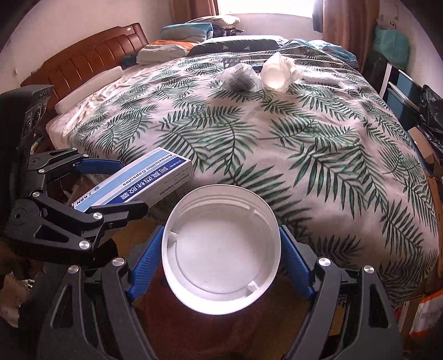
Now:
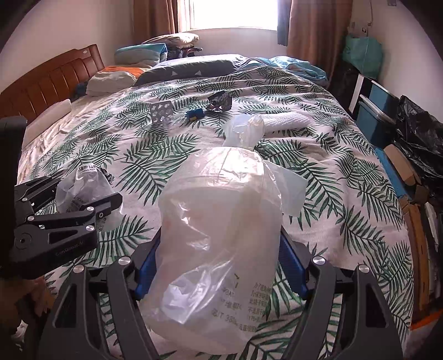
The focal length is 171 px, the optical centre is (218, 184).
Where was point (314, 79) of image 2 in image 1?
[345, 60]
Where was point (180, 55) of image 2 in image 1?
[225, 35]
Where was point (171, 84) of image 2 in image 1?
[224, 54]
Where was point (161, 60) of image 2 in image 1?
[207, 37]
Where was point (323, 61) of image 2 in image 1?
[355, 49]
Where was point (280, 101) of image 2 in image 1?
[317, 70]
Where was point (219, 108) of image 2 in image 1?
hidden
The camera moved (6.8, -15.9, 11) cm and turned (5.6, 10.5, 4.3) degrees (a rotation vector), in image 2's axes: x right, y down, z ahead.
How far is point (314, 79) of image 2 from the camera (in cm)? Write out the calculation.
Same point in image 1: (345, 60)
Lens distortion: too large to triangulate
Estimated depth ~ 65.1 cm
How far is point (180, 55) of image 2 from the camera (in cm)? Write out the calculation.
Same point in image 1: (225, 35)
Lens distortion: too large to triangulate
Estimated depth ~ 120.2 cm
